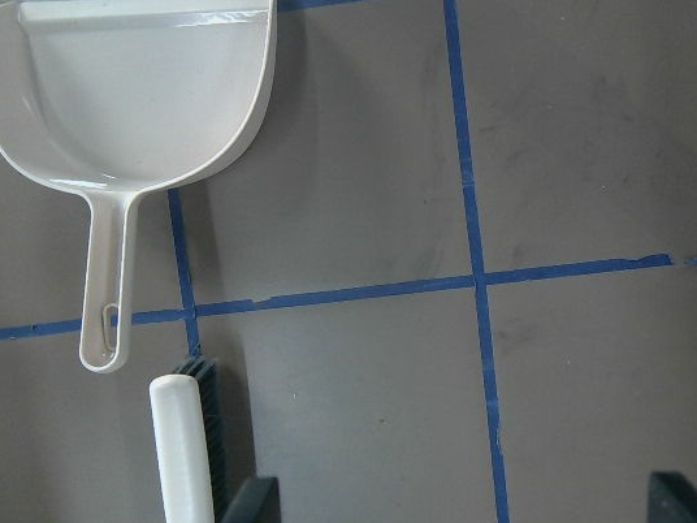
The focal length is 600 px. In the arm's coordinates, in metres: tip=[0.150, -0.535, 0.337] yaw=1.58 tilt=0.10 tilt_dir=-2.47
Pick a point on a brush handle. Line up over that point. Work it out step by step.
Brush handle: at (174, 393)
Going straight down, the gripper lands at: (458, 334)
Error right in the image ≈ -0.216 m
Error up in the image ≈ -0.037 m
Image right, in the arm's axes = (cos(yaw), sin(yaw)) = (cos(1.58), sin(1.58)) = (-0.009, 1.000)
Image up, in the arm's axes = (-sin(yaw), cos(yaw)) = (-1.000, -0.009)
Move = error right · image right + error up · image up = -0.216 · (-0.009, 1.000) + (-0.037) · (-1.000, -0.009) = (0.039, -0.216) m
Goal = tip + move = (0.150, -0.535) + (0.039, -0.216) = (0.189, -0.751) m
Length of the move = √(0.039² + (-0.216)²) = 0.219 m
Already lined up (within 0.02 m)? 0.219 ≥ 0.02, so no
